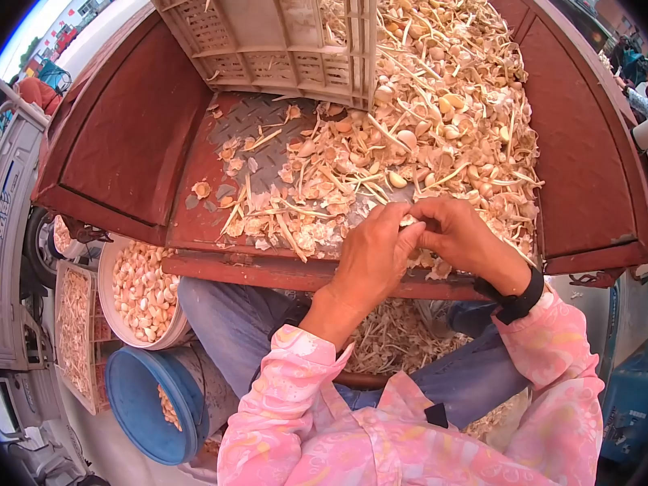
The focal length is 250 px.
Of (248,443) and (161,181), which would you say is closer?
(248,443)

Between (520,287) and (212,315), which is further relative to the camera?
(212,315)

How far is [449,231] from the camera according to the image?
0.230 m

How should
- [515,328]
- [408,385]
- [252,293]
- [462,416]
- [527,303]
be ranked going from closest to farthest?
[527,303]
[515,328]
[462,416]
[408,385]
[252,293]

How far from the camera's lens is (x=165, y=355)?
1.429ft

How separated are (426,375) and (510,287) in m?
0.223

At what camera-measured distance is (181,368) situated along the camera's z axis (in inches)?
17.34

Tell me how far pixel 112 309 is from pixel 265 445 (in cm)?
49.2

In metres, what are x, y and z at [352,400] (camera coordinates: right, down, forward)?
(0.044, 0.248, 0.336)

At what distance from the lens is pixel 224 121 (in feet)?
1.237

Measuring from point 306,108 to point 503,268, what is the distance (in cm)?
37.1

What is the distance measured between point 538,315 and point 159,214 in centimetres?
50.0

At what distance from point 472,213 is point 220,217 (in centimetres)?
32.2

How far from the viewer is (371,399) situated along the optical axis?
0.338 metres

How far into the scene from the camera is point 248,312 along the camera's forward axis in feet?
1.278

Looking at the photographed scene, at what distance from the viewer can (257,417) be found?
0.685 ft

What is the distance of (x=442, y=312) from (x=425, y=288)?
368mm

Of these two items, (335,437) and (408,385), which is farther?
(408,385)

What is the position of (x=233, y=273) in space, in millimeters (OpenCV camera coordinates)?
(-124, 41, 324)

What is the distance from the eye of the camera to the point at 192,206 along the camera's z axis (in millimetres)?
347

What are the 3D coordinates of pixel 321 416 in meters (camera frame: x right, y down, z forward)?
(-0.005, 0.257, 0.304)

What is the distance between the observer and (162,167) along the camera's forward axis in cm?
30.6

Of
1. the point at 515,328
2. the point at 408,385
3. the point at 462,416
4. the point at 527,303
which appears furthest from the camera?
the point at 408,385
